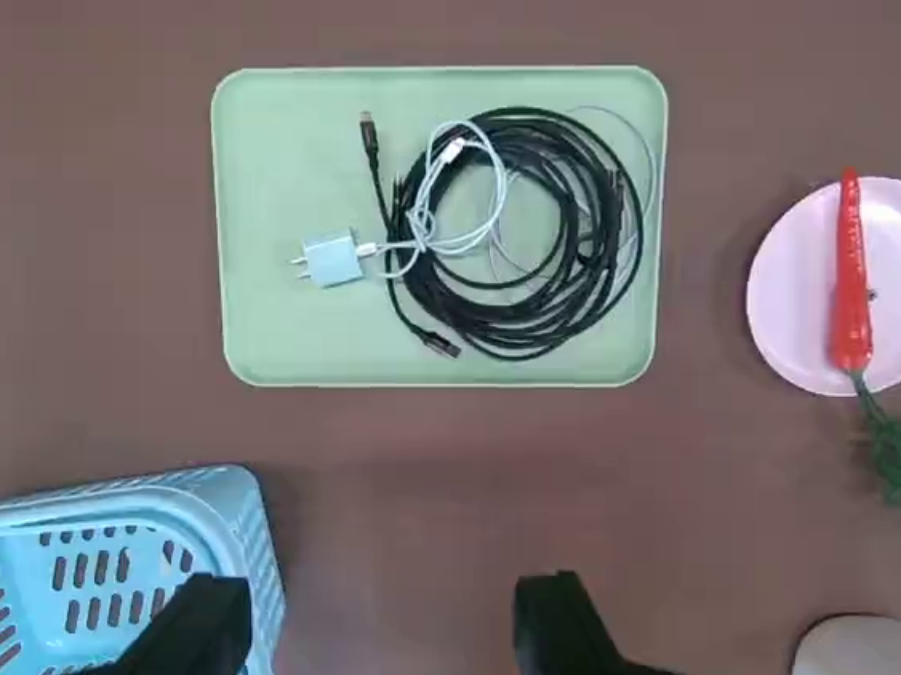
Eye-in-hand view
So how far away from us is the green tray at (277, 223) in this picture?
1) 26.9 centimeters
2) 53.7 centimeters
2
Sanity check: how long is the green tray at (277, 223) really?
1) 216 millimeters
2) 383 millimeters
2
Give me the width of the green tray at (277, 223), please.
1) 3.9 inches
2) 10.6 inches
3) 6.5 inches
2
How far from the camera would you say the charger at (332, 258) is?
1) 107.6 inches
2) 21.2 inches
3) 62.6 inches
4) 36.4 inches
2
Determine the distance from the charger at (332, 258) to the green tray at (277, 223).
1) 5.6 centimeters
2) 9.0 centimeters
1
